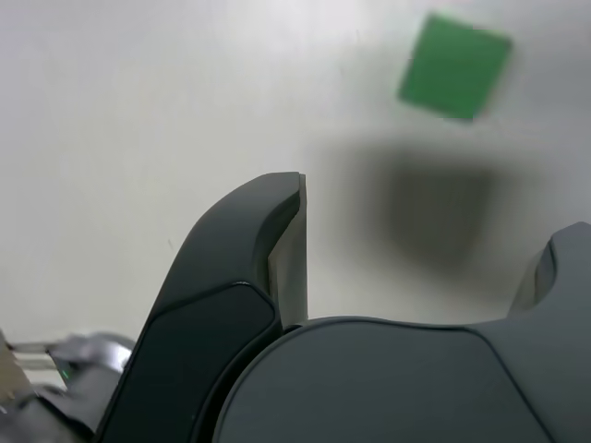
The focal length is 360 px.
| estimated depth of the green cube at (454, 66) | 20.0 cm |
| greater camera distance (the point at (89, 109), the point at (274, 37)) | The point at (89, 109) |
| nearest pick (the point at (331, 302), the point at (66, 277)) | The point at (331, 302) |
